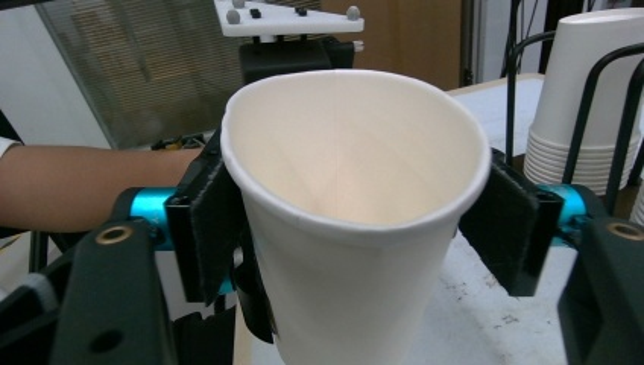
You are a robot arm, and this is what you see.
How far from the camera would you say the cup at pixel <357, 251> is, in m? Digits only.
0.063
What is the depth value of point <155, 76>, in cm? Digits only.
180.1
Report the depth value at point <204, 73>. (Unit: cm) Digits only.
182.5
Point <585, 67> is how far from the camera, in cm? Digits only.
23.2
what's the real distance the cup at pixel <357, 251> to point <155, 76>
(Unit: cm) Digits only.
205.2
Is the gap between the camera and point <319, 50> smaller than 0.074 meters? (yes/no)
no
